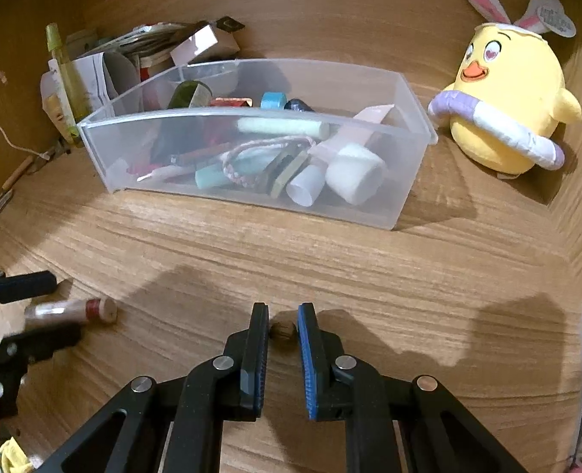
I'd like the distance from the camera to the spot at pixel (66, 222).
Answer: ~18.7cm.
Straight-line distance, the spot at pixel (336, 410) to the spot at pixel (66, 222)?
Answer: ~26.9cm.
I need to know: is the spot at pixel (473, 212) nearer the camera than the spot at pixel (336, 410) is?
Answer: No.
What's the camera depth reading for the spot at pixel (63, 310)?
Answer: ~10.7cm.
